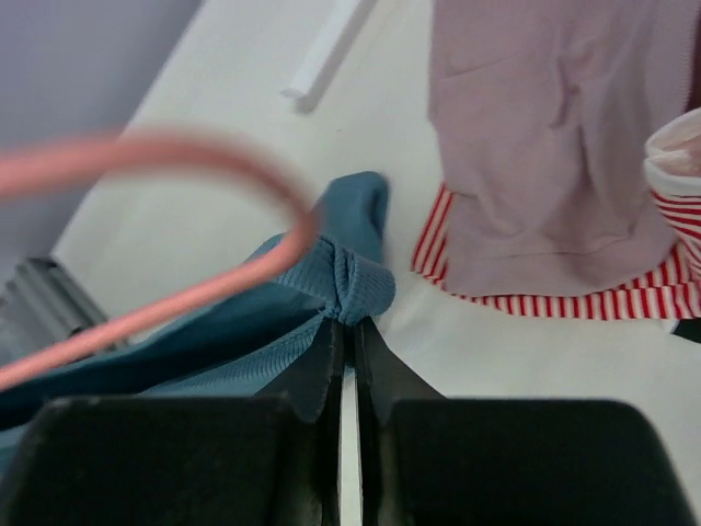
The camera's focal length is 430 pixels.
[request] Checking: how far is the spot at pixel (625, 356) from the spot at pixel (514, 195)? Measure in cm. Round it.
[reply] 15 centimetres
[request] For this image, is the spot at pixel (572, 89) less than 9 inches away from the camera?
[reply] no
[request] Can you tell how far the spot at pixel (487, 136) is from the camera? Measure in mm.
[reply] 384 millimetres
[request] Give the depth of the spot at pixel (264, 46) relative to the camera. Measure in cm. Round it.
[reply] 53 centimetres
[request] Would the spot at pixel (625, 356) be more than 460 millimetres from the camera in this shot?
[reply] no
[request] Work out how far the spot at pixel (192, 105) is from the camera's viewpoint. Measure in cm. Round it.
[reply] 56 centimetres
